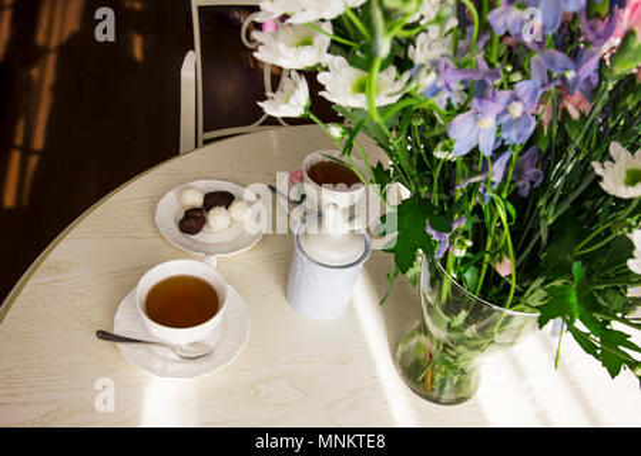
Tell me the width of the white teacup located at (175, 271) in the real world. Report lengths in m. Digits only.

0.097

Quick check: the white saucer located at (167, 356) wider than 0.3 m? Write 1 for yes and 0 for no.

0

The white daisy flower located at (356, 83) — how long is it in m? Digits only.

0.066

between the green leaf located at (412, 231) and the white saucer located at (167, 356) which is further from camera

white saucer

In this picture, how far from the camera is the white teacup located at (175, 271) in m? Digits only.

1.041

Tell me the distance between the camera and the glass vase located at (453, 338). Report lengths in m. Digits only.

0.971

